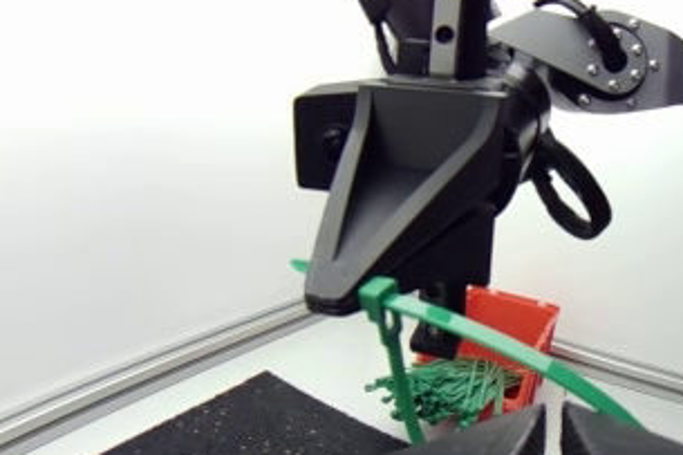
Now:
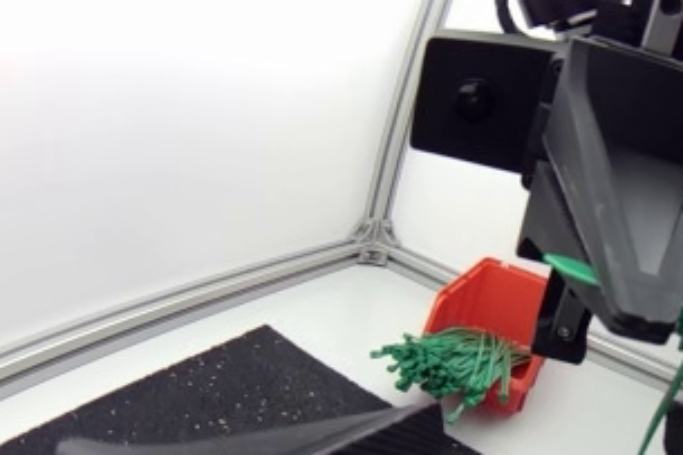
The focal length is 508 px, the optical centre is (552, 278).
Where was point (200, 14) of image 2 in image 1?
[173, 80]
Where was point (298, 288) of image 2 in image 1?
[297, 334]
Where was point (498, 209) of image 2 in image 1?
hidden
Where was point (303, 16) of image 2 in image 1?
[273, 72]
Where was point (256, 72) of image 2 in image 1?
[233, 130]
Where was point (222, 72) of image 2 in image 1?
[201, 133]
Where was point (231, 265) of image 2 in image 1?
[229, 318]
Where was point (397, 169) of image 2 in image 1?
hidden
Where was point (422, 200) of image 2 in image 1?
hidden
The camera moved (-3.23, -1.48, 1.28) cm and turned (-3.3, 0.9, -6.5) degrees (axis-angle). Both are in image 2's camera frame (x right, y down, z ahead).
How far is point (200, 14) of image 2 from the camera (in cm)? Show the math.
In image 1: (173, 80)
Lens distortion: too large to triangulate
Depth by eye ≈ 42.7 cm
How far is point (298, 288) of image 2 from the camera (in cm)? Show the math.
In image 1: (297, 334)
Lens distortion: too large to triangulate
Depth by eye ≈ 75.6 cm
